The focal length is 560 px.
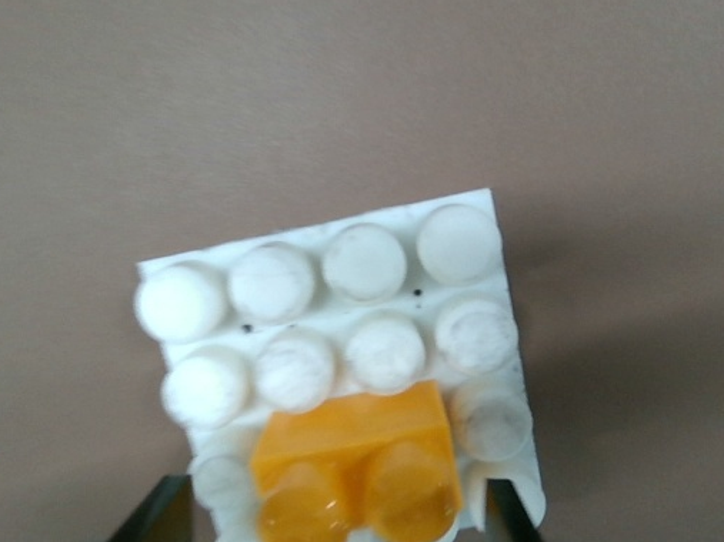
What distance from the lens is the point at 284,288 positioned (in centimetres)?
18.5

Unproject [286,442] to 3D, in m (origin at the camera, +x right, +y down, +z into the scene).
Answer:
(-0.024, 0.055, 0.175)

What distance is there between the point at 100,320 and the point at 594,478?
0.662 ft

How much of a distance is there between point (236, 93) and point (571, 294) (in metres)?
0.141

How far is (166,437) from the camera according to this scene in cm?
21.6

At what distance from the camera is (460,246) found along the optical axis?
0.601 feet

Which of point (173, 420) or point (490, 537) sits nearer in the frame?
point (490, 537)

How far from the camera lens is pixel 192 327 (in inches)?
7.43

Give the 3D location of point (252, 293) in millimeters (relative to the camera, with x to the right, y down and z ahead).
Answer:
(-37, 7, 186)

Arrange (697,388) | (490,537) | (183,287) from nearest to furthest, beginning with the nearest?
(490,537), (183,287), (697,388)

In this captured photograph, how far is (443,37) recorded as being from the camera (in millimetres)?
191

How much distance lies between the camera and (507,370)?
0.660ft

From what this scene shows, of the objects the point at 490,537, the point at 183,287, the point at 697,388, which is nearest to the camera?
the point at 490,537

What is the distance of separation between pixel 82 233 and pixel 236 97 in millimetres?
75

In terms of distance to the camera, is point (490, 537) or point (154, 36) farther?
point (154, 36)

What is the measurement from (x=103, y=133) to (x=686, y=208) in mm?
211

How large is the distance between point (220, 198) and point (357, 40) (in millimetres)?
73

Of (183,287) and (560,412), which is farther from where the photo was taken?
(560,412)

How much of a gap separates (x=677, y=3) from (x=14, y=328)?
0.871 ft

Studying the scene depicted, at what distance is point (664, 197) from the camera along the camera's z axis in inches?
7.81

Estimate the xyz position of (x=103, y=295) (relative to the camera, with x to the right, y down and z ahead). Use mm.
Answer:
(-96, 9, 207)

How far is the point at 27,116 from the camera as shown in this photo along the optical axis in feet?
0.646

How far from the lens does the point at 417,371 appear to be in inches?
7.48
